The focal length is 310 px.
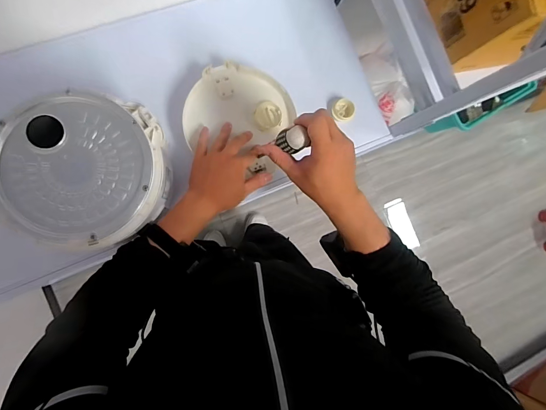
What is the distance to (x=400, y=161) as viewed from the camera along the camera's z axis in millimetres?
2029

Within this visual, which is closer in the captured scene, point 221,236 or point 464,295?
point 221,236

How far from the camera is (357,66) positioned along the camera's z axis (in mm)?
696

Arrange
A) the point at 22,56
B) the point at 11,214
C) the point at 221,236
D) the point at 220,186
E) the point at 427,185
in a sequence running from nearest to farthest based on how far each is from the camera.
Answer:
1. the point at 11,214
2. the point at 220,186
3. the point at 22,56
4. the point at 221,236
5. the point at 427,185

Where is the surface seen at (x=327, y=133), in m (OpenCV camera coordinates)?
(0.064, -0.086, 0.376)

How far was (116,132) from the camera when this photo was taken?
388mm

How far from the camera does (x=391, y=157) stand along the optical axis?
81.00 inches

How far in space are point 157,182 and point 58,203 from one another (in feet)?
0.394

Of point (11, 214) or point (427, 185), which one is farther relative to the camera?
point (427, 185)

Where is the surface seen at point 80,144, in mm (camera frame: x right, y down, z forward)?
(-244, -76, 380)

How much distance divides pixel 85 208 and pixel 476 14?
2.490 feet

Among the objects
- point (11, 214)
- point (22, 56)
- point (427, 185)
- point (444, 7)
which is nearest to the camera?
point (11, 214)

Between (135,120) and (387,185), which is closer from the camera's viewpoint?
(135,120)

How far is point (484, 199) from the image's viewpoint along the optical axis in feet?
6.348

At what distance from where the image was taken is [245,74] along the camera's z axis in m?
0.579

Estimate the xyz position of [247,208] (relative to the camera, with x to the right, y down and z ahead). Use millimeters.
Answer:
(-132, 14, 1610)

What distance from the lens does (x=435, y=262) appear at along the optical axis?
1975 millimetres

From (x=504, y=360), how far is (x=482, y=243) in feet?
2.505

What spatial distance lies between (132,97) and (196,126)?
146 millimetres

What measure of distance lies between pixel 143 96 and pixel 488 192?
80.43 inches

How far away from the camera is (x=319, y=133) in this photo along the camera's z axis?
37.3 centimetres

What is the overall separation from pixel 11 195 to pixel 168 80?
1.157 feet

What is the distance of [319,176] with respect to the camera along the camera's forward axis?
395mm
